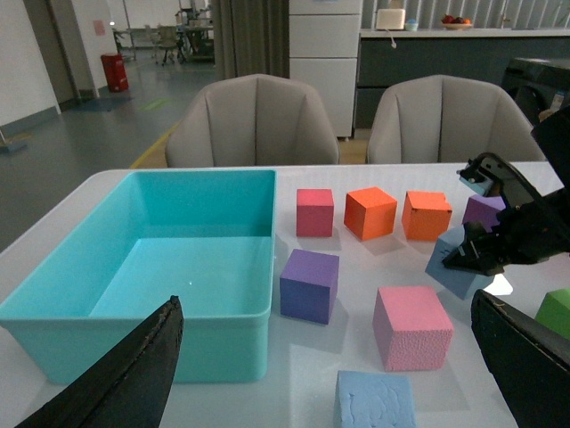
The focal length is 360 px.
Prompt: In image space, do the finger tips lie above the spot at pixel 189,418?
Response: Yes.

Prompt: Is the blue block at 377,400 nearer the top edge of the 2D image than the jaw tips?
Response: No.

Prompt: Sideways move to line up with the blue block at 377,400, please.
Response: Looks like 6.3 cm to the right.

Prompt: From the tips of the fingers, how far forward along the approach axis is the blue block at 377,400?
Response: Approx. 9.0 cm.

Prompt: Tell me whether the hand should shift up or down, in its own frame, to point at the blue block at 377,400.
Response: The gripper should go down.

